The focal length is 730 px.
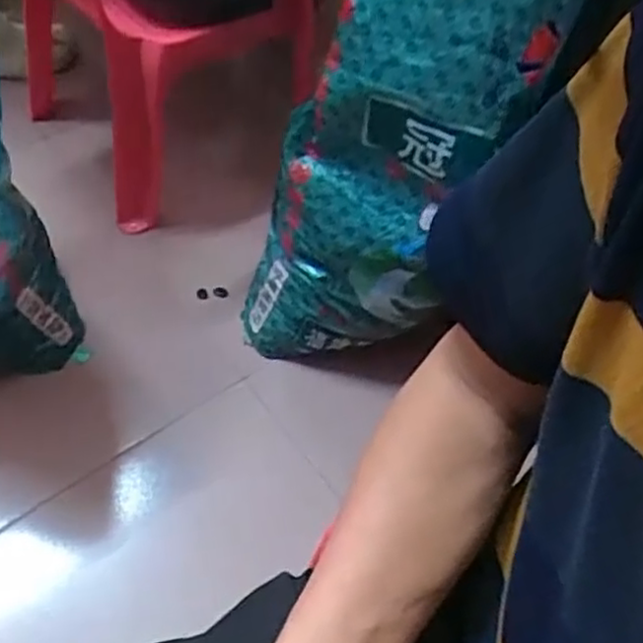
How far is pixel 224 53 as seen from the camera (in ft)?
3.374

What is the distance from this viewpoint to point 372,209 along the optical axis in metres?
0.863

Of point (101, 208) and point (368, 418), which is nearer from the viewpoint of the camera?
point (368, 418)

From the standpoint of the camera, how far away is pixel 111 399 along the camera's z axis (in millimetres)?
1083

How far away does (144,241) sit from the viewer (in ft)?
3.597

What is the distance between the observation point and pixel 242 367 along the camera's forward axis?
1.170 meters

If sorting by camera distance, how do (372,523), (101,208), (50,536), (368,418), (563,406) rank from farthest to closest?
(101,208), (368,418), (50,536), (372,523), (563,406)

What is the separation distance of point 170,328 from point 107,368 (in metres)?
0.109

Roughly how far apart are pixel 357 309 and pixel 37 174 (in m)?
0.698

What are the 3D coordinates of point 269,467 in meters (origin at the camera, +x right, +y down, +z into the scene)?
(-0.069, 0.192, 0.956)

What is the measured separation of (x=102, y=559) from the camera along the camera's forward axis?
88.6 cm

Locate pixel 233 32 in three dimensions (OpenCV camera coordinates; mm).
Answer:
(-118, -386, 966)

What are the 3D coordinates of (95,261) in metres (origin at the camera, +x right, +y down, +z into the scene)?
(-0.323, -0.085, 1.024)

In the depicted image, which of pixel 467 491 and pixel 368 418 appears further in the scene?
pixel 368 418

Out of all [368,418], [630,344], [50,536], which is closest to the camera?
[630,344]

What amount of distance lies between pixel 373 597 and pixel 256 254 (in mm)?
818

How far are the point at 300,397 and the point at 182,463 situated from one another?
0.187 meters

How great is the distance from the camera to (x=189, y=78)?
1.086m

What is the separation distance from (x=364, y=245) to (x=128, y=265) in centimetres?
37.6

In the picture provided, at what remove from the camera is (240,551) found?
2.993 ft

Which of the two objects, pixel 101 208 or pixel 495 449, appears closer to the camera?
pixel 495 449

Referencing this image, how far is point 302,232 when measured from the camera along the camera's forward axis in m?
0.916

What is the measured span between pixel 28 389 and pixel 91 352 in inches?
3.95
